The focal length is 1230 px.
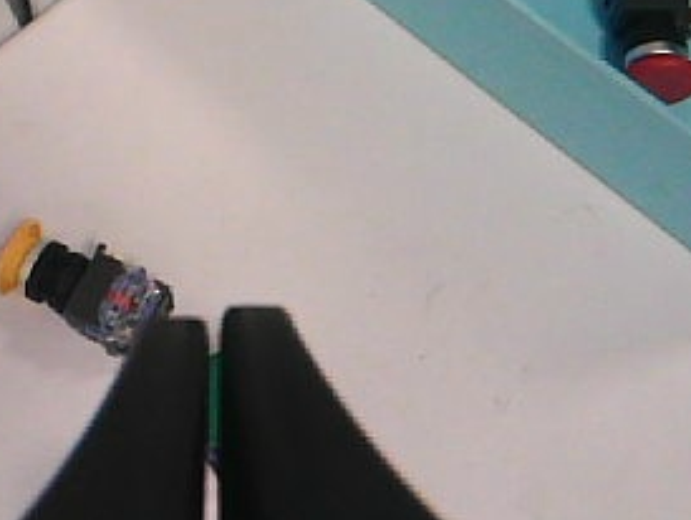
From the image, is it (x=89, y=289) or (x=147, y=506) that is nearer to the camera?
(x=147, y=506)

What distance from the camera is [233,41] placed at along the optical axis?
63.6 centimetres

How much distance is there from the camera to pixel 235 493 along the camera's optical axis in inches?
3.95

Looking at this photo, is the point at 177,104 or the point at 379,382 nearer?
the point at 379,382

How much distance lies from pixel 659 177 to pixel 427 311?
0.389 ft

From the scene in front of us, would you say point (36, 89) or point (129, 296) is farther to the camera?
point (36, 89)

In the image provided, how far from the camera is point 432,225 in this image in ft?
1.954

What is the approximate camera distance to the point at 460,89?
0.620m

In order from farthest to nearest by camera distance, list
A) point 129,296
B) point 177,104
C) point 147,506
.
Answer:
point 177,104 > point 129,296 > point 147,506

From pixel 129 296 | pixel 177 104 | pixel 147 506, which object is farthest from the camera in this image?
pixel 177 104

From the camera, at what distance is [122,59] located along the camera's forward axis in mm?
634

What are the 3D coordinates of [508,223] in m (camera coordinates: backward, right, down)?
(-0.594, 0.076, -0.018)

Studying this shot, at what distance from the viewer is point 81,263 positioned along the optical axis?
0.563 metres

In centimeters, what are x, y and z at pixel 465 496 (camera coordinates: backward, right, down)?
(-55.2, 5.0, 9.8)

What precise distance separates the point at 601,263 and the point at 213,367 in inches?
19.25

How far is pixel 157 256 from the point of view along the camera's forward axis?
59.4 centimetres

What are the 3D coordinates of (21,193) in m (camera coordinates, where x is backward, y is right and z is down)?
(-0.607, -0.161, -0.032)

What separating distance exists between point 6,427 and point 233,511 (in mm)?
487

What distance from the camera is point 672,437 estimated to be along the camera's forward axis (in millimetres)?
558

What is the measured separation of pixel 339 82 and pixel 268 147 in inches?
1.99

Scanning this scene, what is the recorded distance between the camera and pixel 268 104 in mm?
623

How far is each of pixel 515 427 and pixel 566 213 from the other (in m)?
0.104

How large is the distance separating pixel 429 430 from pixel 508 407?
0.036 meters
